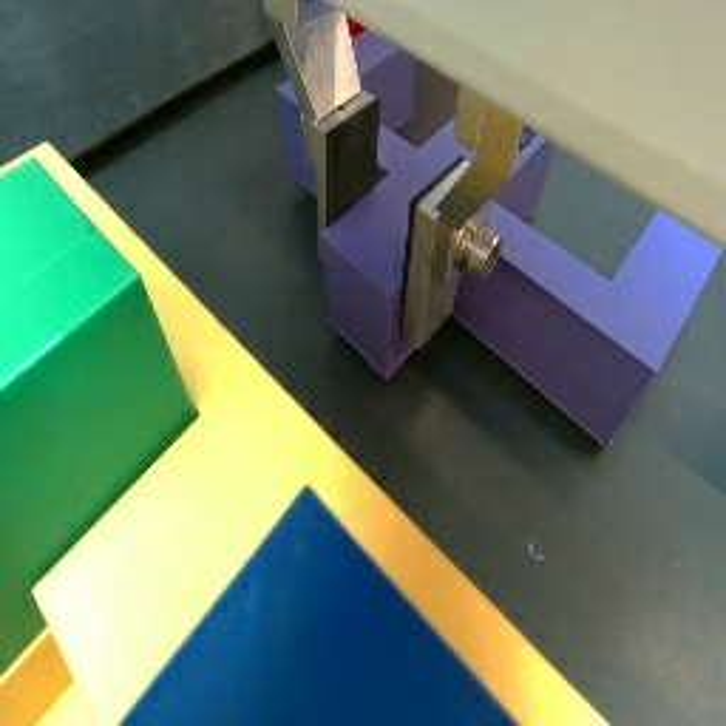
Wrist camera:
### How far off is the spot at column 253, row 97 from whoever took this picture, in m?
around 0.253 m

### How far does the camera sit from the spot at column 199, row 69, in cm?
around 24.3 cm

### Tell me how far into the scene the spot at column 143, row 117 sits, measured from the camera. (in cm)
around 23.1 cm

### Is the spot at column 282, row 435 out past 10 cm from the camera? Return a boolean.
false

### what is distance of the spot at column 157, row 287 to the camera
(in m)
around 0.103 m

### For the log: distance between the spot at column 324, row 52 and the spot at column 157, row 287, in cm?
around 6.7 cm

